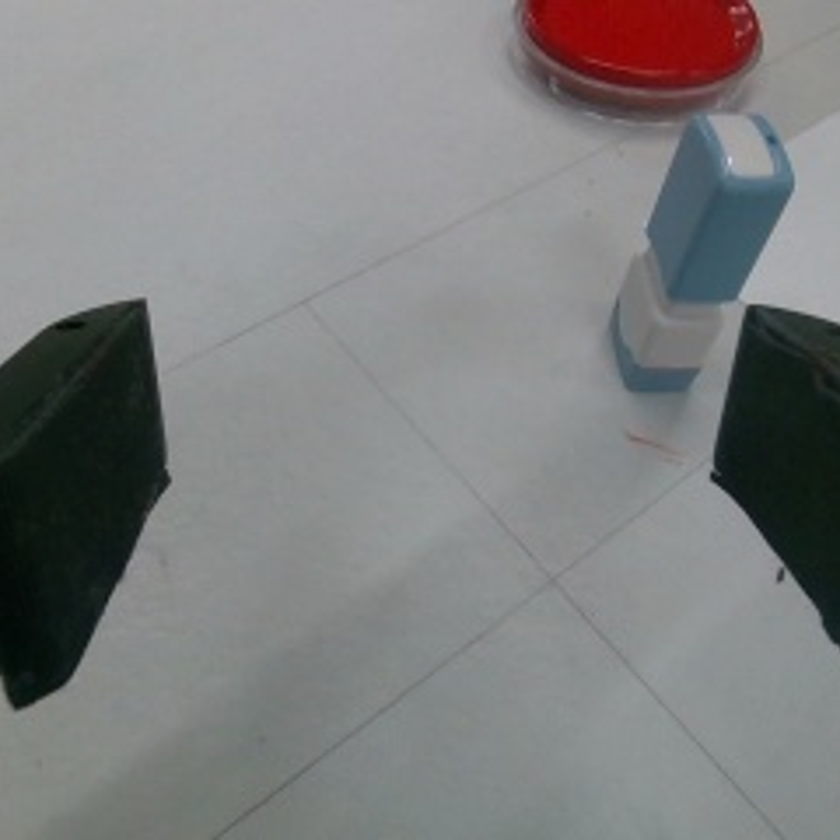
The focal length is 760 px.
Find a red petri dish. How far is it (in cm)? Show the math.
Position in the image: (624, 54)
Opposite edges: (530, 56), (757, 56)
Apparent size = 757 - 530 = 227 px
Physical size: about 7.1 cm
Distance = focal length * physical size / apparent size = 760 * 7.1 / 227 = 23.8 cm
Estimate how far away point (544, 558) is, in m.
0.155
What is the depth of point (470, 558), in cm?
15.5
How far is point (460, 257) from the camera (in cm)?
20.2
